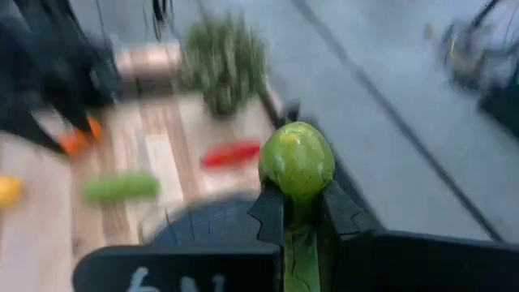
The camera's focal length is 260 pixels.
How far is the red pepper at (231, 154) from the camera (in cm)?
54.6
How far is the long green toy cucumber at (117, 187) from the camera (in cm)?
39.5
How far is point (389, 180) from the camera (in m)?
1.617
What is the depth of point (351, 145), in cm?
173.2
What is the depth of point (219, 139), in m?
0.552
